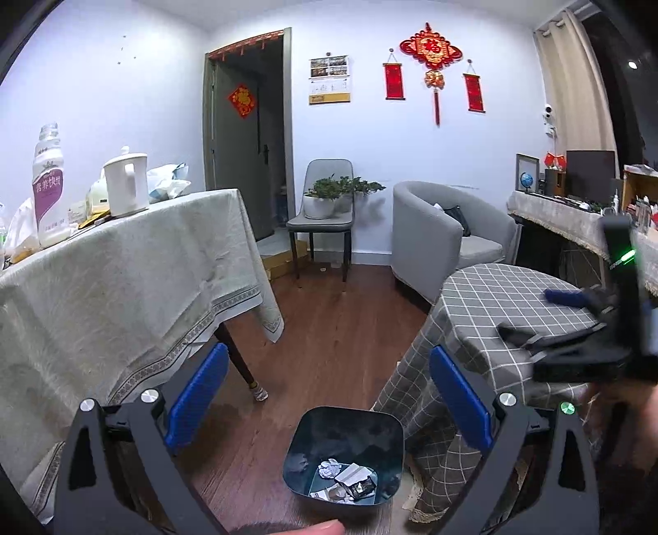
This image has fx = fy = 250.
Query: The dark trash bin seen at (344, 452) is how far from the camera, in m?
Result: around 0.572 metres
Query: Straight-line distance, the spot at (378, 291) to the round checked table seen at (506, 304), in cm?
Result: around 118.0 centimetres
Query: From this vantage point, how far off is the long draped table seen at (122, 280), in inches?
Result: around 11.0 inches
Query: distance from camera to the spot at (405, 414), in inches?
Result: around 21.4 inches
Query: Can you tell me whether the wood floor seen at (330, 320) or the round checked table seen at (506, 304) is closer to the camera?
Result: the round checked table
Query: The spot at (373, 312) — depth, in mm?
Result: around 1374 millimetres
